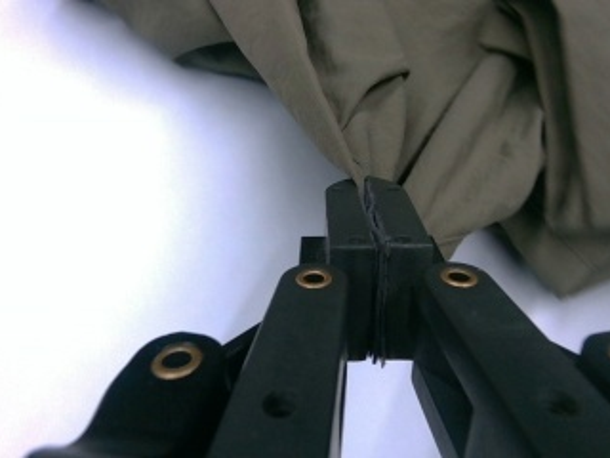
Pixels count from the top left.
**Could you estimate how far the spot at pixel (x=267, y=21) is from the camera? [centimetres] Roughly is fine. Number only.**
17

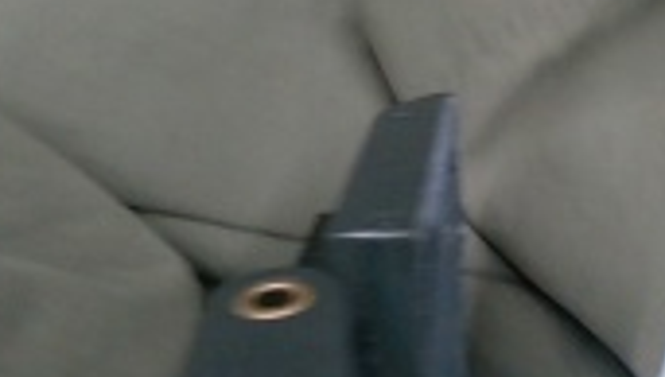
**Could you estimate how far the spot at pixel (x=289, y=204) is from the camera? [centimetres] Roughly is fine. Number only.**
16

